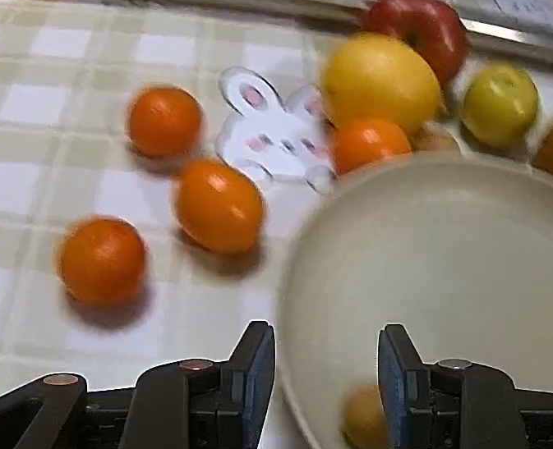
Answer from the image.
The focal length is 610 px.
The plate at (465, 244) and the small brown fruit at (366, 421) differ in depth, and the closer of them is the small brown fruit.
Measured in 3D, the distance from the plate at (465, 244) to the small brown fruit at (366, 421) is 4.4 in.
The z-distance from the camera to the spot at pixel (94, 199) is 10.4 in.
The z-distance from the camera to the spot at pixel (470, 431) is 3.2 in.
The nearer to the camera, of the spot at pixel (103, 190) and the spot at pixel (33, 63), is the spot at pixel (103, 190).
